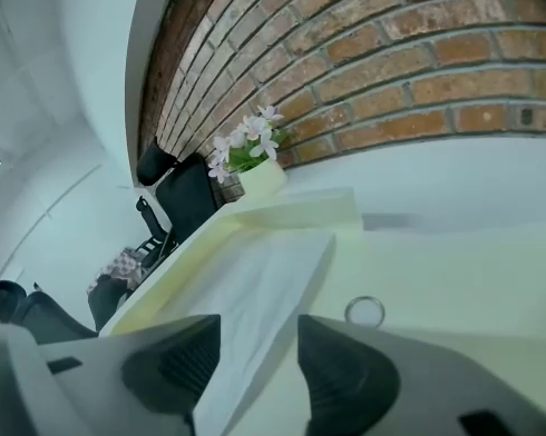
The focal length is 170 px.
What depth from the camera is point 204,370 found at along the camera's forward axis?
6.6 centimetres

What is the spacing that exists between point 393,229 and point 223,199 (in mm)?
862

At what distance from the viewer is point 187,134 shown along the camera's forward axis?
716 millimetres

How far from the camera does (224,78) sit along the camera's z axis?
16.51 inches

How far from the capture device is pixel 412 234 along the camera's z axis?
0.141 m

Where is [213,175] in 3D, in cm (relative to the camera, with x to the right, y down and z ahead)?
(-17.8, -13.2, 48.3)

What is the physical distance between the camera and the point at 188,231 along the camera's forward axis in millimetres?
965

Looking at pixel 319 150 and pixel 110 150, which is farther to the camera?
pixel 110 150

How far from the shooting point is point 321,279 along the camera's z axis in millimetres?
150

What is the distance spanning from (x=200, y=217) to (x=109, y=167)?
9.085 ft

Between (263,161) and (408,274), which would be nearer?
(408,274)

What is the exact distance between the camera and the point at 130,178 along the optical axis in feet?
6.058

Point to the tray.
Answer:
[298, 212]

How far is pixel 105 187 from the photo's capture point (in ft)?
6.678

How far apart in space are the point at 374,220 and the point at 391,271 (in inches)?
2.90

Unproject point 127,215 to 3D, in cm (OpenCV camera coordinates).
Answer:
(-246.7, -9.6, 227.8)

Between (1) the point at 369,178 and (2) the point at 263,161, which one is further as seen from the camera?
(2) the point at 263,161

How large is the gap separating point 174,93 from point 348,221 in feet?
2.752
